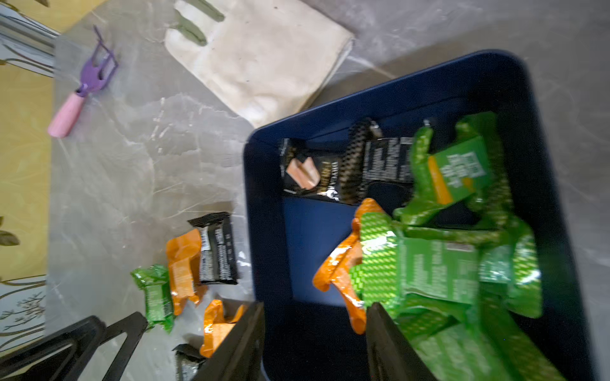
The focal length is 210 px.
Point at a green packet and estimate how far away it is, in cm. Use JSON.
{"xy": [151, 278], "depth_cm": 27.7}
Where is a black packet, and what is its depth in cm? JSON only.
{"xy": [217, 264], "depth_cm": 24.1}
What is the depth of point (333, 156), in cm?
18.6
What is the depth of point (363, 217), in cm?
16.2
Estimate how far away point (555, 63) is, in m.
0.148
